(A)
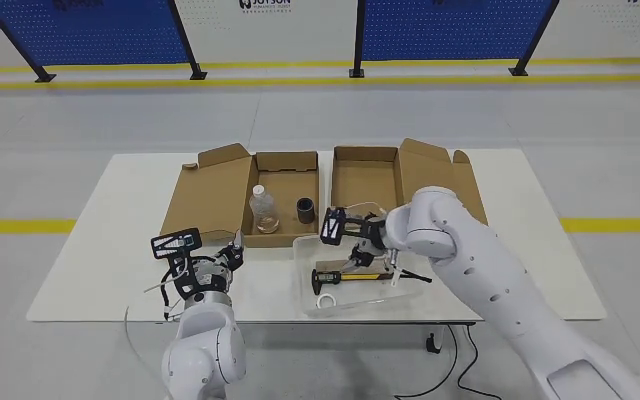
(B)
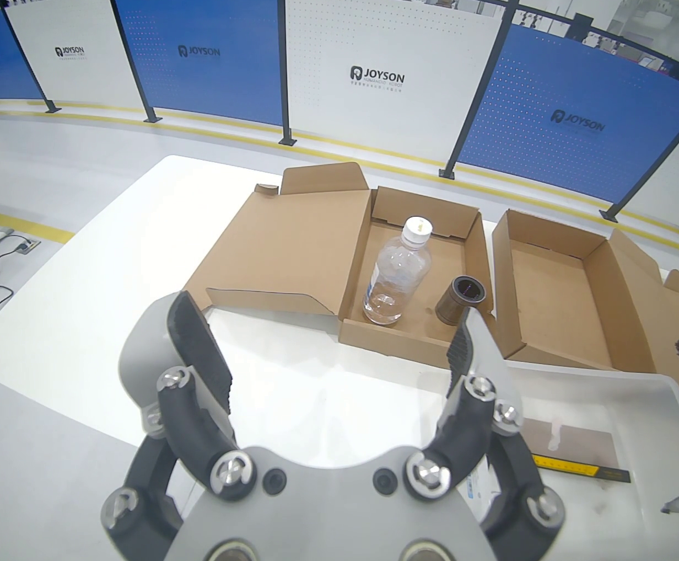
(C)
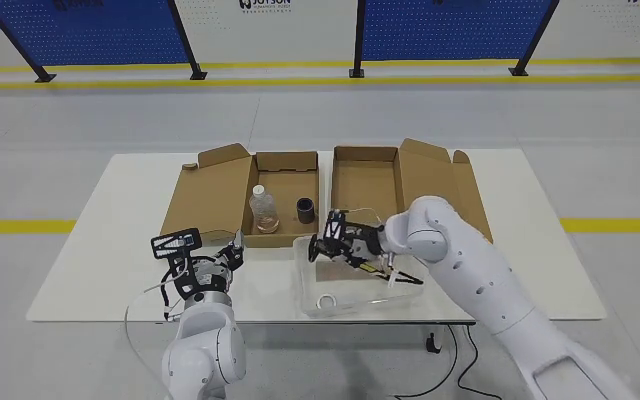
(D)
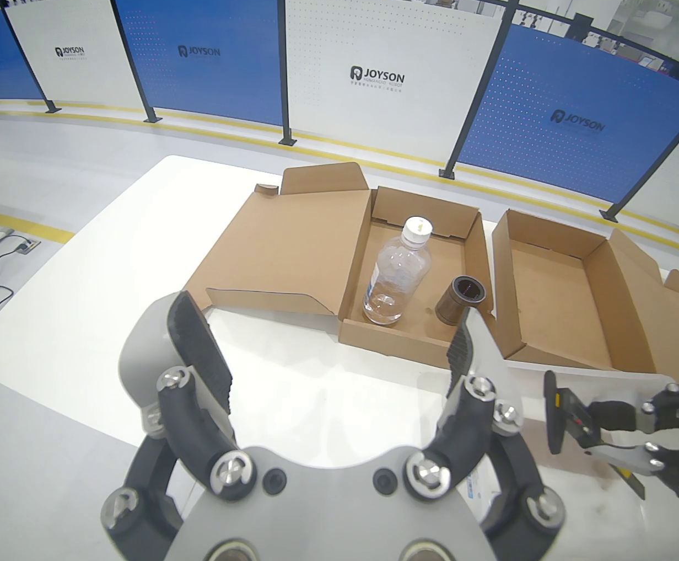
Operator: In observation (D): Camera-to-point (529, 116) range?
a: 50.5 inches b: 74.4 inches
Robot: b
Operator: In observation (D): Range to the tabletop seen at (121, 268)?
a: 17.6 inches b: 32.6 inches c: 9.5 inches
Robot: a
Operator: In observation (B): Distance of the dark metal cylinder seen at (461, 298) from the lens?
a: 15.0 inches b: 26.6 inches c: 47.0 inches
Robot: a
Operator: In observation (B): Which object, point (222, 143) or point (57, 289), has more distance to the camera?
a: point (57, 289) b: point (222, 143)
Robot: b
